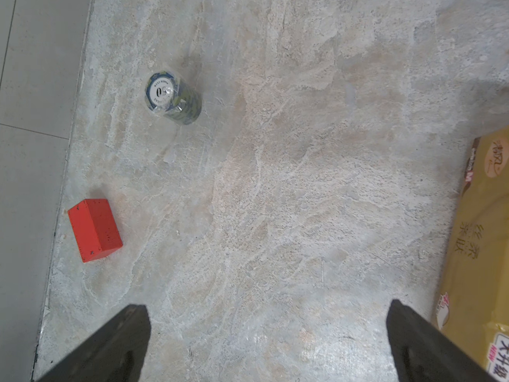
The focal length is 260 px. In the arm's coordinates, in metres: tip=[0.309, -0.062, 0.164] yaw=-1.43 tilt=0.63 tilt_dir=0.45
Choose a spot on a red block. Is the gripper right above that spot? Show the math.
Red block: at (94, 229)
Spot straight below the gripper: (306, 243)
Offset right in the picture ≈ -0.218 m
Offset up in the picture ≈ 0.012 m
Picture right, in the arm's axes = (cos(yaw), sin(yaw)) = (cos(-1.43), sin(-1.43)) = (0.140, -0.990)
Picture up, in the arm's axes = (-sin(yaw), cos(yaw)) = (0.990, 0.140)
Move = offset right × picture right + offset up × picture up = -0.218 × (0.140, -0.990) + 0.012 × (0.990, 0.140) = (-0.019, 0.217) m
Target = tip + move = (0.309, -0.062) + (-0.019, 0.217) = (0.290, 0.155) m
Length of the move = √((-0.019)² + 0.217²) = 0.218 m
Lined up (within 0.02 m)? 0.218 ≥ 0.02, so no
